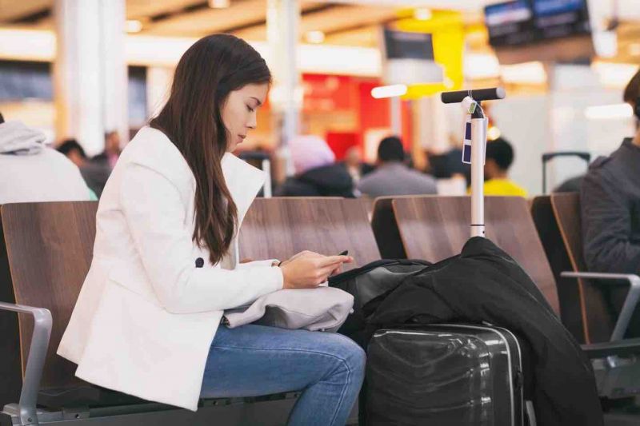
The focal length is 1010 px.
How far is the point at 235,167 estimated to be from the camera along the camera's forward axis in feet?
8.18

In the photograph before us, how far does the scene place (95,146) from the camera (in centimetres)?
1238

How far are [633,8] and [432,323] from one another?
50.5ft

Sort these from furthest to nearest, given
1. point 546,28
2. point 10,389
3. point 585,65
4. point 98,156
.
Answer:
point 585,65
point 546,28
point 98,156
point 10,389

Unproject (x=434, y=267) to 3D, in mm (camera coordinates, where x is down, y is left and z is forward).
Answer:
(140, -295, 2584)

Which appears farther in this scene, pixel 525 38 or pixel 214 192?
pixel 525 38

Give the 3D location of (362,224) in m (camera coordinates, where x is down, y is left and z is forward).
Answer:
(0.04, -0.15, 3.54)

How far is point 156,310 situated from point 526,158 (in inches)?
309

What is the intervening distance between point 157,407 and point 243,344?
1.80 ft

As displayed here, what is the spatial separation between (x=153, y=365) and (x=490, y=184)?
4.06 metres

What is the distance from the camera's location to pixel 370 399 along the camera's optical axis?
2.50 m

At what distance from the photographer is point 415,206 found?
147 inches

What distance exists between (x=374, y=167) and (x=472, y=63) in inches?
448

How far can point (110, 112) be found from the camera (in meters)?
12.5

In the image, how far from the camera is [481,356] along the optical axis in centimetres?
234

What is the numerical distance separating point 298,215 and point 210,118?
1.13 meters

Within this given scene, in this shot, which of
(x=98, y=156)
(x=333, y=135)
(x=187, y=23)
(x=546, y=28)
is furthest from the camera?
(x=333, y=135)

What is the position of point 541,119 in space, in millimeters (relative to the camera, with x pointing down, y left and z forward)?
(-899, -2125, 9664)

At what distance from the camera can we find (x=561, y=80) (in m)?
14.4

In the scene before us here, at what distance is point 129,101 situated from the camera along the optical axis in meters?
20.7

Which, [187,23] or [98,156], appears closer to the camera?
[98,156]

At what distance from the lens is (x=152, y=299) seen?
2.25 metres

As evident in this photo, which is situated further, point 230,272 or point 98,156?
point 98,156
